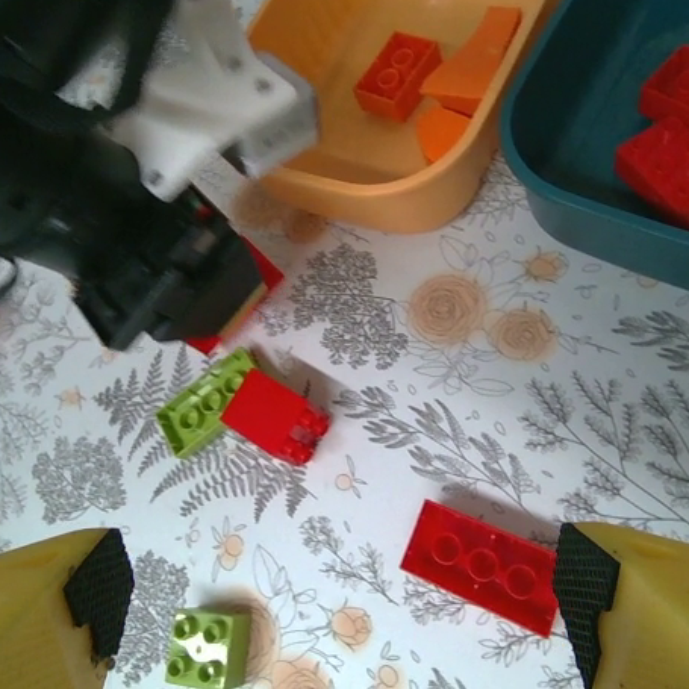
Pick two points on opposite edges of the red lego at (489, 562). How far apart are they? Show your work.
Physical size: about 3.1 cm
Endpoints: (471, 603), (503, 532)
Apparent size = sqrt((503 - 471)^2 + (603 - 532)^2) = 78 px
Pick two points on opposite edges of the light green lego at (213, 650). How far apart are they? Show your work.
Physical size: about 3.6 cm
Endpoints: (170, 646), (247, 654)
Apparent size = sqrt((247 - 170)^2 + (654 - 646)^2) = 77 px
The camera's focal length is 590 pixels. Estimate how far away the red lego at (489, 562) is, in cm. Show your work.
Distance from the camera = focal length * physical size / apparent size = 590 * 3.1 / 78 = 23.4 cm
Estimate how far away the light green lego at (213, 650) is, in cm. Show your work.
Distance from the camera = focal length * physical size / apparent size = 590 * 3.6 / 77 = 27.6 cm
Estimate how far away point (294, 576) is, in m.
0.289
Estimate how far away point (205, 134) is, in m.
0.221
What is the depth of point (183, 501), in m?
0.324
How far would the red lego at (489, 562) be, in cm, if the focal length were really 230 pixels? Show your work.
Distance from the camera = focal length * physical size / apparent size = 230 * 3.1 / 78 = 9.1 cm
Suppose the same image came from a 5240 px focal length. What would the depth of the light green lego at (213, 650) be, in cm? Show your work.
Distance from the camera = focal length * physical size / apparent size = 5240 * 3.6 / 77 = 245.0 cm
